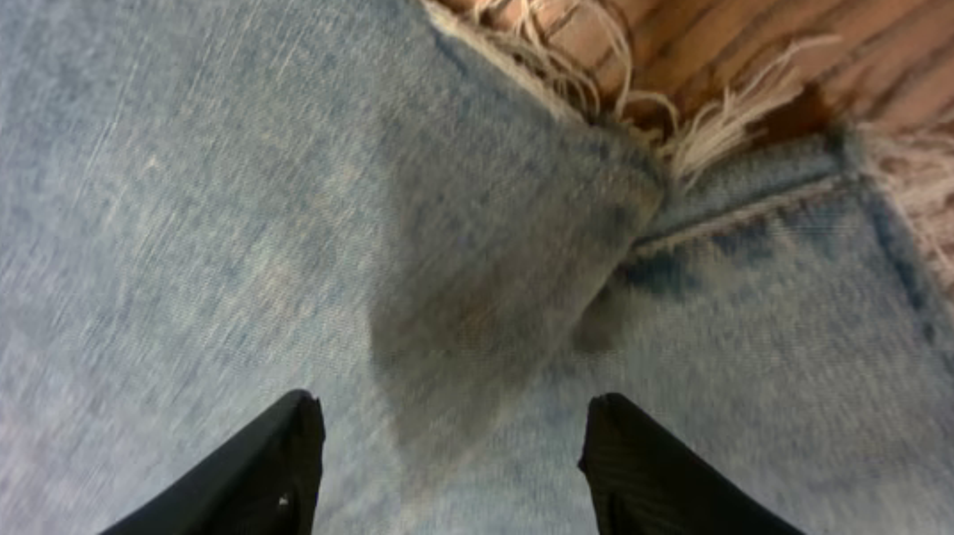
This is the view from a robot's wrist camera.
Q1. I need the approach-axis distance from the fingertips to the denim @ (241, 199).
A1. approx. 0.035 m

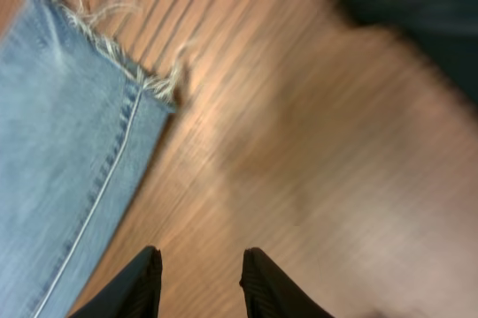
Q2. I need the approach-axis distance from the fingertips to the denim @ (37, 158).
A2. approx. 0.117 m

